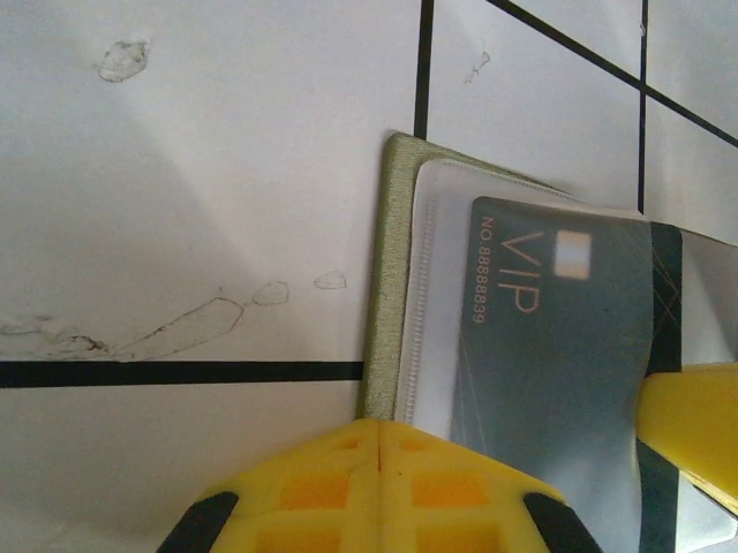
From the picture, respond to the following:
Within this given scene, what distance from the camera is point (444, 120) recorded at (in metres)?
0.113

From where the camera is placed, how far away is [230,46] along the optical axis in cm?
8.5

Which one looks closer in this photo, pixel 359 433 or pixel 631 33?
pixel 359 433

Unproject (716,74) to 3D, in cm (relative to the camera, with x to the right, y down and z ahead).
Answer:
(15.2, -8.9, 19.6)

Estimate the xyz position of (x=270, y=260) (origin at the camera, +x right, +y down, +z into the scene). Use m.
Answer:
(-0.019, -0.004, 0.088)

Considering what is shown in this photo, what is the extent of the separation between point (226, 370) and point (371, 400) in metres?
0.031

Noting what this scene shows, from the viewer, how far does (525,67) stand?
129mm

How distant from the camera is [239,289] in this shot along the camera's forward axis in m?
0.085

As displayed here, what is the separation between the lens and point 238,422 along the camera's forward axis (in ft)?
0.275

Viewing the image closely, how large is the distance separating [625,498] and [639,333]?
0.149 ft

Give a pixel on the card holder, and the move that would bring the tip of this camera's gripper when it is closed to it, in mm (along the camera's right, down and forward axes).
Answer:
(385, 287), offset (3, -32, 4)

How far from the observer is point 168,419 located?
0.078 m

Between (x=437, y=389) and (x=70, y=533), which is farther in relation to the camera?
(x=437, y=389)

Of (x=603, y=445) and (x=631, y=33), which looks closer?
(x=603, y=445)

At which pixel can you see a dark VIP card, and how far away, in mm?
(554,347), 112 mm

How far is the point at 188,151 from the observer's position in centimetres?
8.0

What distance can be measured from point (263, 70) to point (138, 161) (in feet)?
0.099

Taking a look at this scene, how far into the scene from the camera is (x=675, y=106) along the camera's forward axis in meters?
0.176
